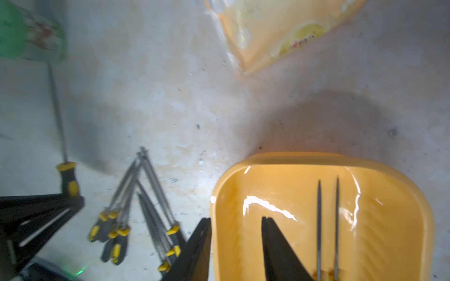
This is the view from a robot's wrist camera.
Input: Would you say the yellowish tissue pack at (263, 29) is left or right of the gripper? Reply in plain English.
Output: With the gripper as reference, the yellowish tissue pack at (263, 29) sits to the right.
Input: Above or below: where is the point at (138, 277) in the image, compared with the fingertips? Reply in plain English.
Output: In the image, the point at (138, 277) is below the fingertips.
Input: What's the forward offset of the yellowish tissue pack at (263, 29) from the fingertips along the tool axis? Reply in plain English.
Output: Measured along the approach axis, the fingertips are short of the yellowish tissue pack at (263, 29) by 0.100 meters.
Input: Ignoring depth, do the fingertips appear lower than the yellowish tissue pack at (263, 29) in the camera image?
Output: Yes.
